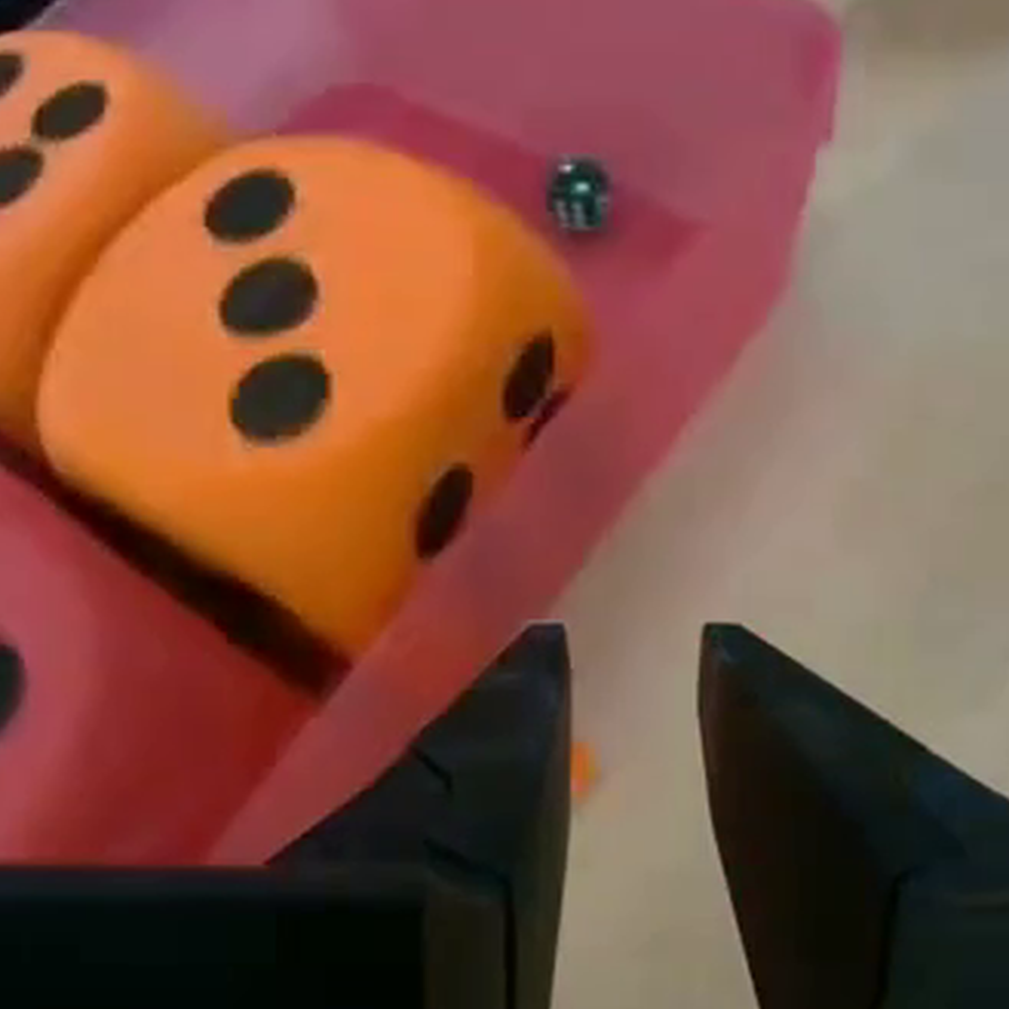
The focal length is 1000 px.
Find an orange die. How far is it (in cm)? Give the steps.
Pixel: (320, 348)
Edges: (173, 541), (447, 175)
Apparent size = sqrt((447 - 173)^2 + (541 - 175)^2) = 457 px
True size: about 8.2 cm
Distance from the camera = focal length * true size / apparent size = 1000 * 8.2 / 457 = 17.9 cm
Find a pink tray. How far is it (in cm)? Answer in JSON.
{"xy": [504, 50], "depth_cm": 26.7}
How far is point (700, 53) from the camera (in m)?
0.230
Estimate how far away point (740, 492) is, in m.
0.243
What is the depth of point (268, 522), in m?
0.164
